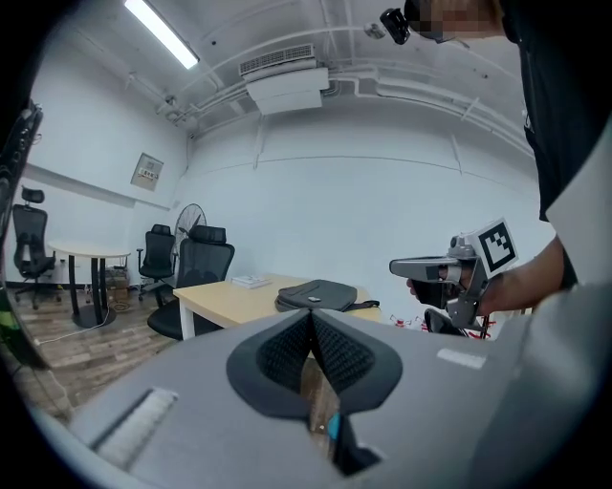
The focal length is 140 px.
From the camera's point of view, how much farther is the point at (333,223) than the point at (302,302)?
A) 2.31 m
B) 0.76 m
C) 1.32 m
B
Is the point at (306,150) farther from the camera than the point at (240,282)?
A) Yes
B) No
A
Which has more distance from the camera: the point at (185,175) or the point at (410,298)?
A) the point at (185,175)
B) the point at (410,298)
A
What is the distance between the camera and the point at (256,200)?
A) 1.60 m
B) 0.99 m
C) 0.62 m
A
